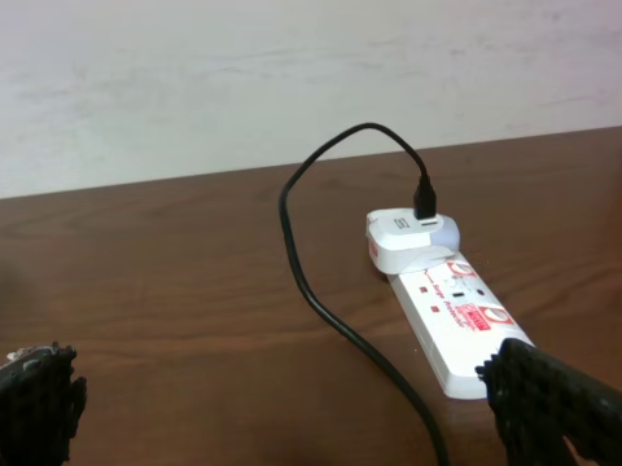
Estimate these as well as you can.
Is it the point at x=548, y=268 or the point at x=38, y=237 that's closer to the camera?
It looks like the point at x=548, y=268 is nearer.
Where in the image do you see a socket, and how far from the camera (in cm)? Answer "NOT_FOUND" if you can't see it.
x=458, y=317, 30 centimeters
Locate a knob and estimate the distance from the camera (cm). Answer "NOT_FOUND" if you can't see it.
NOT_FOUND
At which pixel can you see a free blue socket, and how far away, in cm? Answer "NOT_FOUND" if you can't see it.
NOT_FOUND
